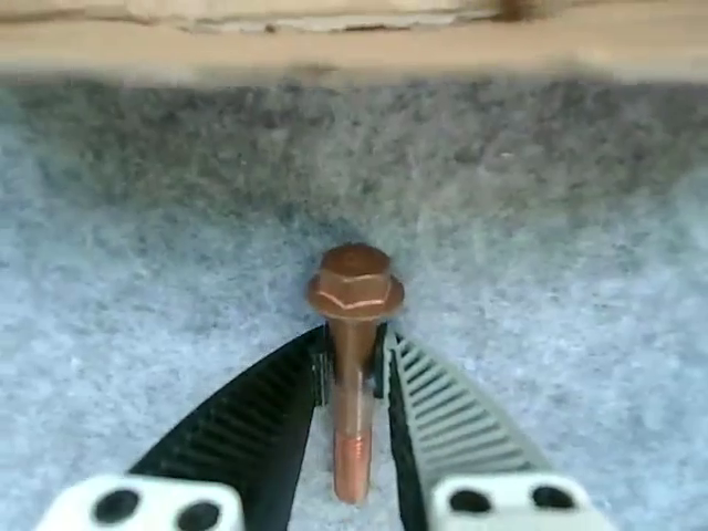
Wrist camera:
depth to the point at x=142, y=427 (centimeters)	13
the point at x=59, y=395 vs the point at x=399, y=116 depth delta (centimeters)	3
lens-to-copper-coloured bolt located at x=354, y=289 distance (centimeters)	10
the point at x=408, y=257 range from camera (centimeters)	11
